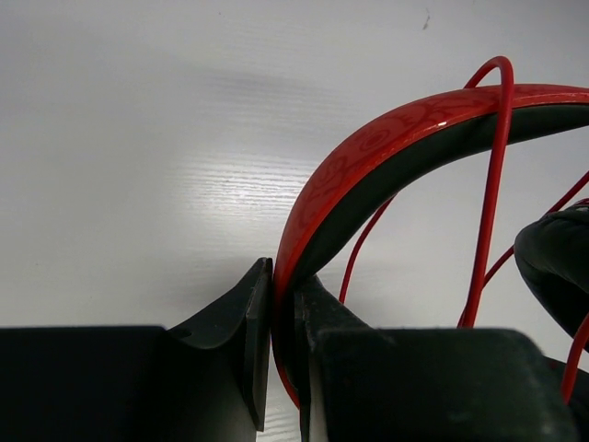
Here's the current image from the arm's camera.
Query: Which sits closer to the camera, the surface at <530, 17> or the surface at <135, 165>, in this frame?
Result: Closer: the surface at <135, 165>
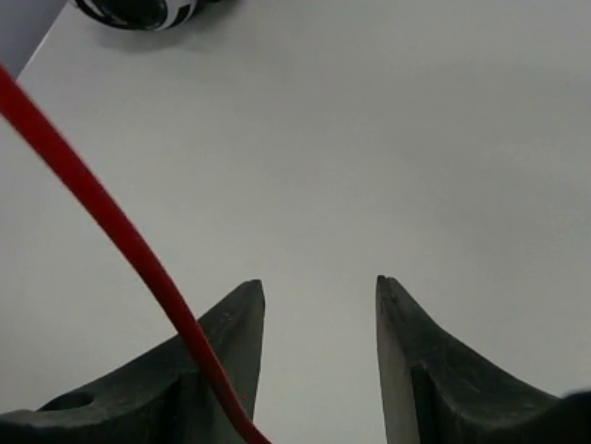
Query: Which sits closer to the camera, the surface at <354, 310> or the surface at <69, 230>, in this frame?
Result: Closer: the surface at <354, 310>
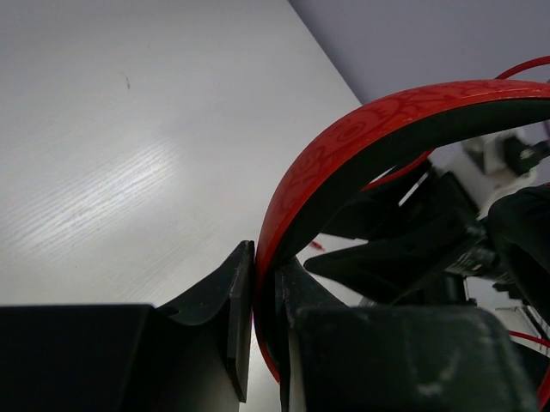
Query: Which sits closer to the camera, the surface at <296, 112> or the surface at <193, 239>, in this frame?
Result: Closer: the surface at <193, 239>
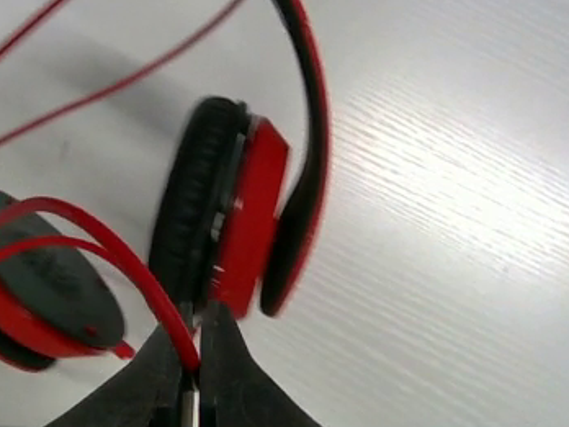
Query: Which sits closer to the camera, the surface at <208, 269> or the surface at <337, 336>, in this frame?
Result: Closer: the surface at <208, 269>
